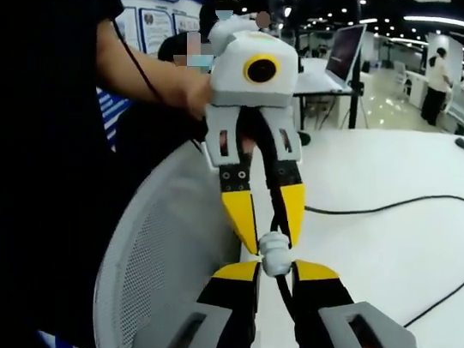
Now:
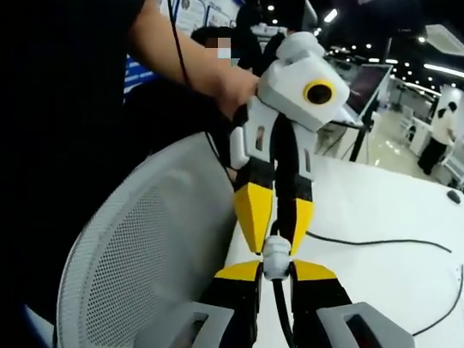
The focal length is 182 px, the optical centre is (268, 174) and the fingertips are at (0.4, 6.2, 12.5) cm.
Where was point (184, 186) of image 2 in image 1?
[187, 191]
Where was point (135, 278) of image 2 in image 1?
[161, 284]
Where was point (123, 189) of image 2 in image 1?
[129, 214]
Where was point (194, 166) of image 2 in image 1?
[192, 170]
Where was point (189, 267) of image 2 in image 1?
[209, 264]
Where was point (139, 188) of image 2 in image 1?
[143, 208]
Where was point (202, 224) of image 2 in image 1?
[214, 219]
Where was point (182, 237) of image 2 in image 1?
[197, 236]
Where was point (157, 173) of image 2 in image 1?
[158, 189]
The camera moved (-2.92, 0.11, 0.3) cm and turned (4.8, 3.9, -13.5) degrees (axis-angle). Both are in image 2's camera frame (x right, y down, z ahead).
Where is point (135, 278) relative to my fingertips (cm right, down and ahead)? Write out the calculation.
Same point in image 1: (161, 284)
Lens distortion: too large to triangulate
Depth ≈ 15.6 cm
Right of the camera ≈ -16.9 cm
Down from the camera ≈ 13.3 cm
From the fingertips = (right, down, depth) - fingertips = (-16.9, 13.3, 15.6) - (0.4, 6.2, 12.5) = (-17.3, 7.1, 3.1) cm
Would closing now pinch that exact spot? no
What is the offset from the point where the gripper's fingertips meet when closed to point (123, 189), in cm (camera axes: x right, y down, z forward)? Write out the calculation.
Same point in image 1: (129, 214)
Lens distortion: too large to triangulate
Depth ≈ 17.3 cm
Right of the camera ≈ -18.2 cm
Down from the camera ≈ 2.0 cm
From the fingertips = (right, down, depth) - fingertips = (-18.2, 2.0, 17.3) - (0.4, 6.2, 12.5) = (-18.6, -4.2, 4.8) cm
Would closing now pinch that exact spot? no
